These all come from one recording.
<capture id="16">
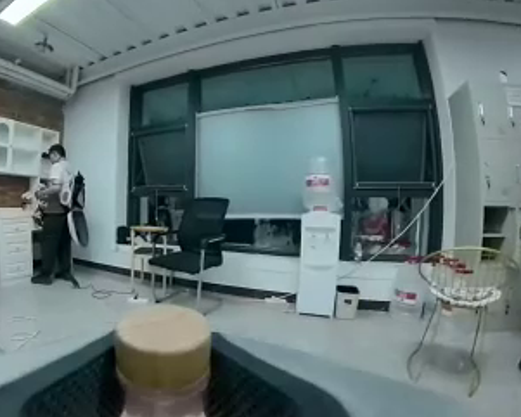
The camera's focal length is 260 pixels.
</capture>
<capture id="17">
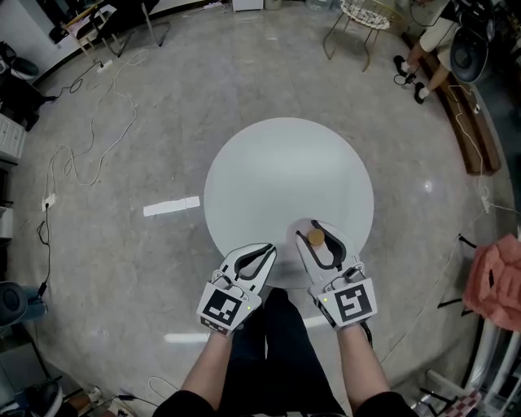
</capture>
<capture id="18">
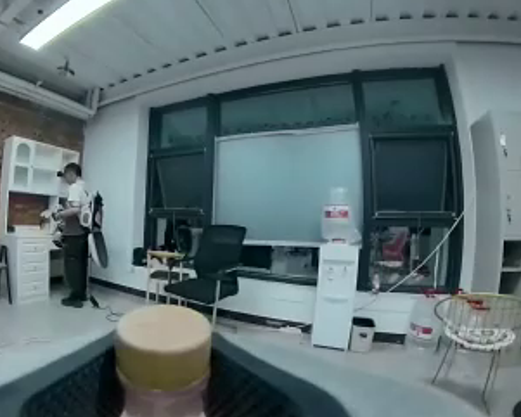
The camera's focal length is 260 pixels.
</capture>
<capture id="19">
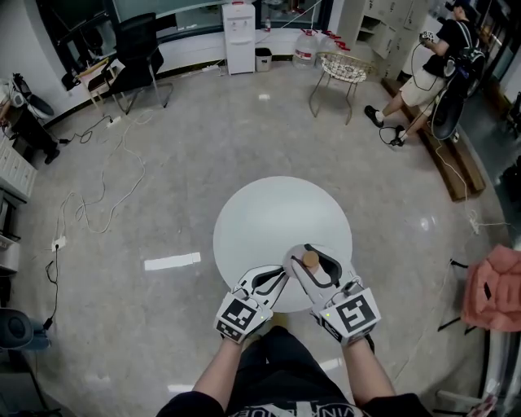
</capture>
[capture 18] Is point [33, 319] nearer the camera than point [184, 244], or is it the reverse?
Point [33, 319], it seems.

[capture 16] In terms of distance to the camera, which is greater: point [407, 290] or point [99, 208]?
Farther: point [99, 208]

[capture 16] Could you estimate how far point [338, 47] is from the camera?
It's 8.6 ft away.

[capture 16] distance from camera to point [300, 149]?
About 9.1 ft from the camera.

